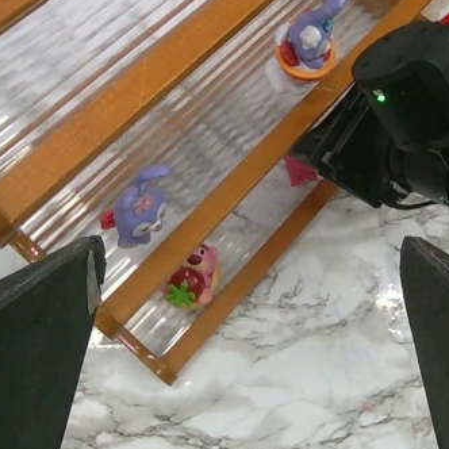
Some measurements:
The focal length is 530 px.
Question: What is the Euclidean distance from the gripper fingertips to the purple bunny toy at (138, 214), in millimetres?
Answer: 193 mm

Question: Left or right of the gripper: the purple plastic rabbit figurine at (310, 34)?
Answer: Right

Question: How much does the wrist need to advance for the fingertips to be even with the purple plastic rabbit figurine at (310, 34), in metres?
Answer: 0.233 m

